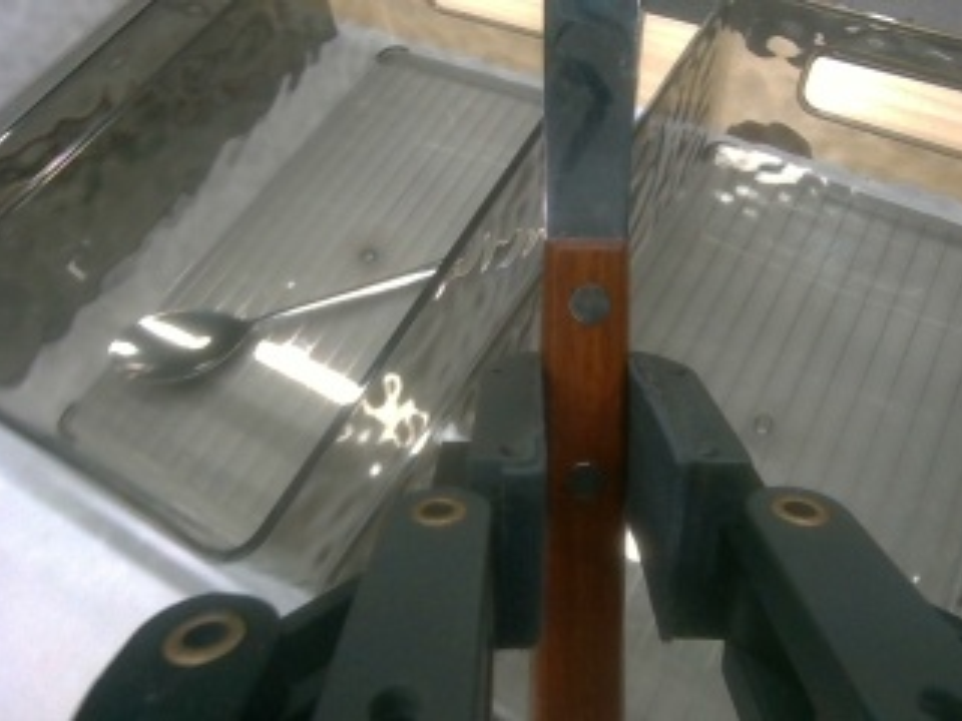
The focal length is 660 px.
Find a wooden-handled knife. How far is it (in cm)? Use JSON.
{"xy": [581, 374], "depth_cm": 8.8}
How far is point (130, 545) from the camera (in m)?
0.241
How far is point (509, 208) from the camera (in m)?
0.217
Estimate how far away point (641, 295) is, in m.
0.271
